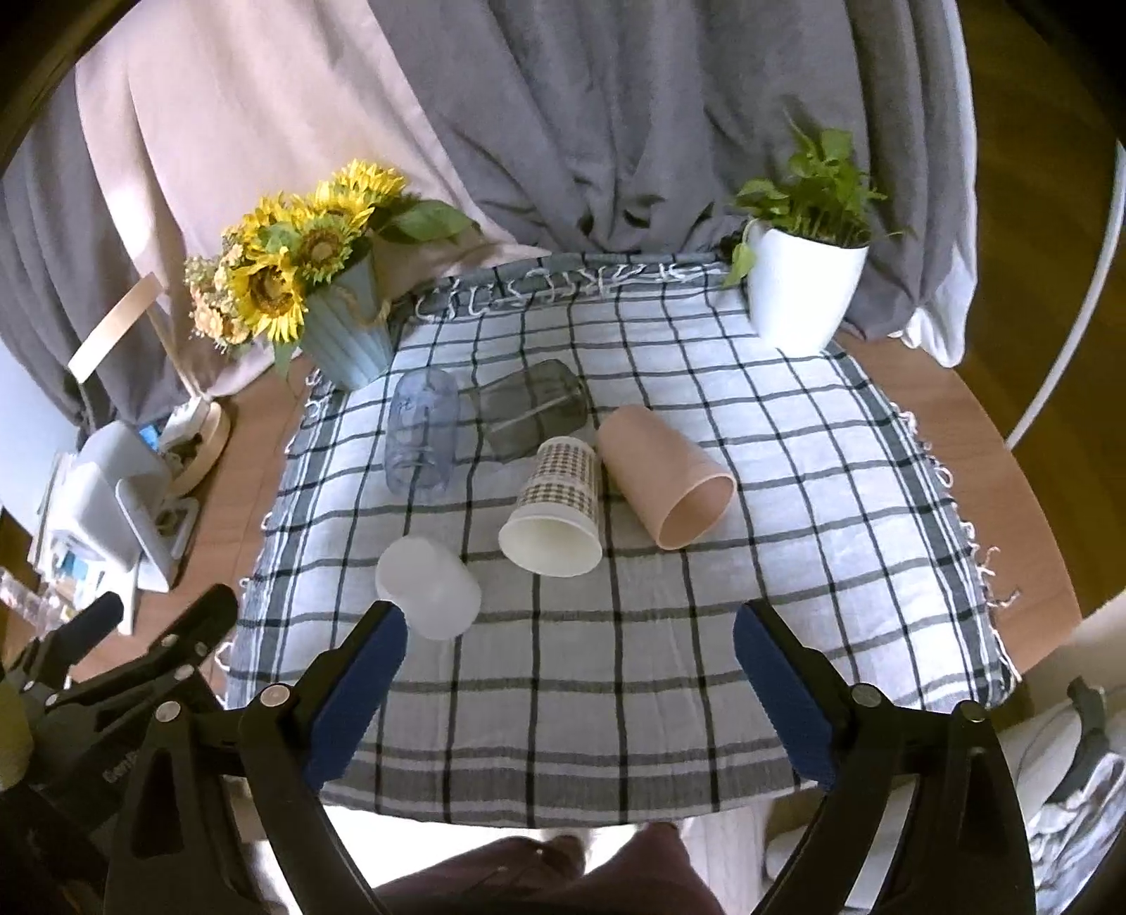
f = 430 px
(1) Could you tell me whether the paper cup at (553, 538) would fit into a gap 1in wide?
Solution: no
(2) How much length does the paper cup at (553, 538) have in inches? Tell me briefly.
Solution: Looks like 4.1in.
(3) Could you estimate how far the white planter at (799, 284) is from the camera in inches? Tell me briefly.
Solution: That's 14.5in.
